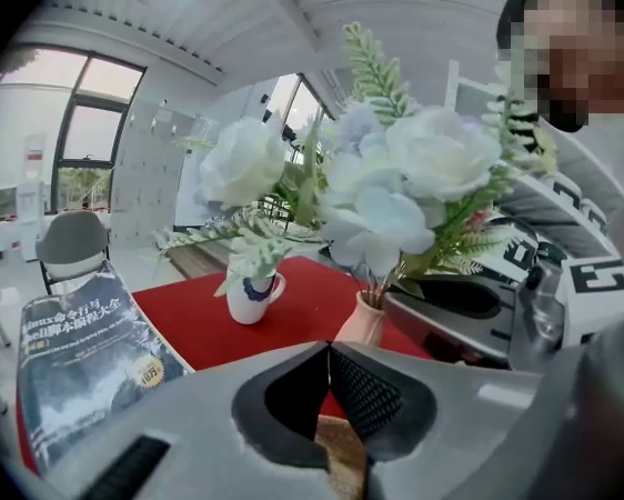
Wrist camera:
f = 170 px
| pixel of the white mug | (251,296) |
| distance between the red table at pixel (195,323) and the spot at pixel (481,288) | 0.362 m |
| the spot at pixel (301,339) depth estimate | 0.260 m |
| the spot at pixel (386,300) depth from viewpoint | 0.125 m |
